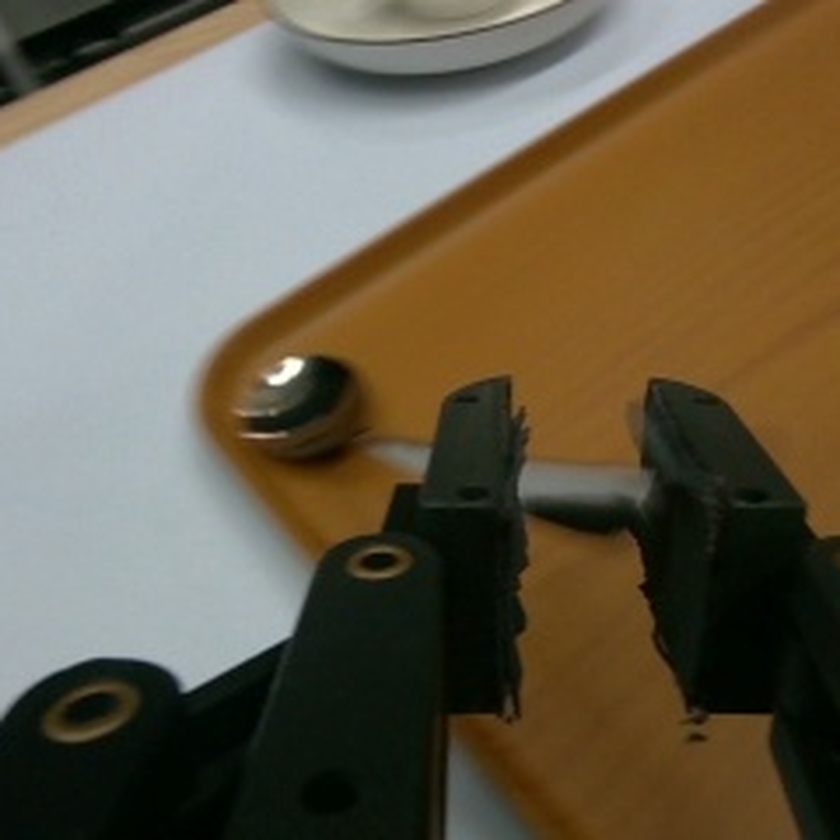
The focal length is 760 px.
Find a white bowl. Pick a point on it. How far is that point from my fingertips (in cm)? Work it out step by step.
Where the fingertips would meet: pixel (576, 464), depth: about 11.2 cm
White bowl: pixel (390, 50), depth: about 32.0 cm
Forward = object depth - fingertip depth = 32.0 - 11.2 = 20.8 cm
Right of the fingertips: about -5.9 cm
Down from the fingertips: about -16.3 cm
Straight-line distance = sqrt(forward^2 + right^2 + down^2) = sqrt(20.8^2 + (-5.9)^2 + (-16.3)^2) = 27.1 cm
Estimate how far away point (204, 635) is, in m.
0.188
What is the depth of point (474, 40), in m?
0.314
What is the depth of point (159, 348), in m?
0.259
